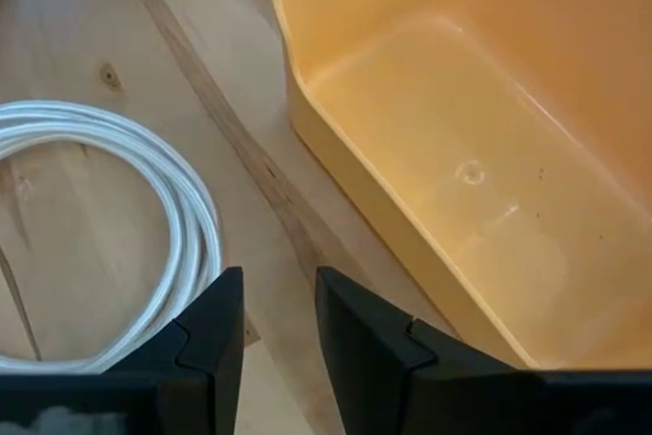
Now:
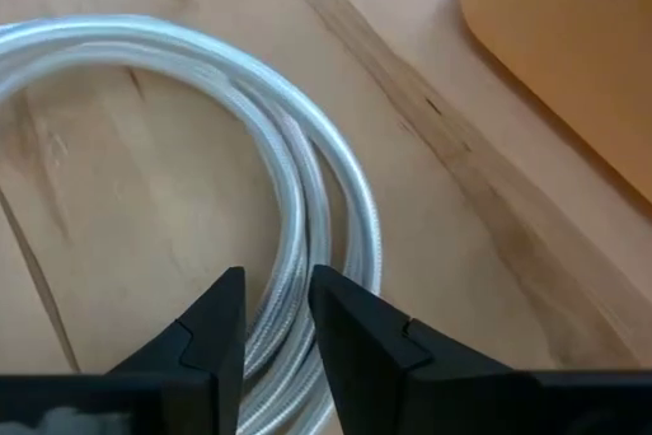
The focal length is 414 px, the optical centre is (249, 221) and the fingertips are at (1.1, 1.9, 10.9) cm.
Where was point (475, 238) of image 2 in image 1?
[288, 256]
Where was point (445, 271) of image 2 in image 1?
[270, 275]
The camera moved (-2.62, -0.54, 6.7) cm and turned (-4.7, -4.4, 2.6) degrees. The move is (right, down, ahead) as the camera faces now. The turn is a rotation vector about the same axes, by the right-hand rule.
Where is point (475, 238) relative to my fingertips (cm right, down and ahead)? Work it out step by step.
In image 1: (288, 256)
Lens distortion: small
With the camera's turn undone = (288, 256) rotated by (4.7, 4.4, -2.6) degrees = (321, 220)
Shift in x = 321 - 475 = -154 px
Pixels from centre = 321 - 249 = 72 px
Depth = (focal length · move right - pixels from centre · move ahead) / shift = (414 · (-2.62) - 72 · 6.7) / (-154) = (-1084.68 - 482.4) / (-154) = -1567.08 / (-154) = 10.2 cm
Right of the camera = (x - centre x) · depth / focal length = (475 - 249) · 10.2 / 414 = 5.6 cm
Down from the camera = (y - centre y) · depth / focal length = (238 - 221) · 10.2 / 414 = 0.4 cm
From the fingertips = (right, down, depth) - fingertips = (5.6, 0.4, 10.2) - (1.1, 1.9, 10.9) = (4.5, -1.5, -0.7) cm
Would closing now pinch that exact spot? maybe
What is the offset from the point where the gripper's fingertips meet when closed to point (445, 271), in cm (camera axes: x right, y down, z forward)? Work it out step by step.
In image 1: (270, 275)
Lens distortion: small
With the camera's turn undone = (270, 275) rotated by (4.7, 4.4, -2.6) degrees = (303, 239)
Shift in x = 303 - 445 = -142 px
Pixels from centre = 303 - 249 = 54 px
Depth = (focal length · move right - pixels from centre · move ahead) / shift = (414 · (-2.62) - 54 · 6.7) / (-142) = (-1084.68 - 361.8) / (-142) = -1446.48 / (-142) = 10.2 cm
Right of the camera = (x - centre x) · depth / focal length = (445 - 249) · 10.2 / 414 = 4.8 cm
Down from the camera = (y - centre y) · depth / focal length = (271 - 221) · 10.2 / 414 = 1.2 cm
From the fingertips = (right, down, depth) - fingertips = (4.8, 1.2, 10.2) - (1.1, 1.9, 10.9) = (3.7, -0.7, -0.7) cm
Would closing now pinch that exact spot? maybe
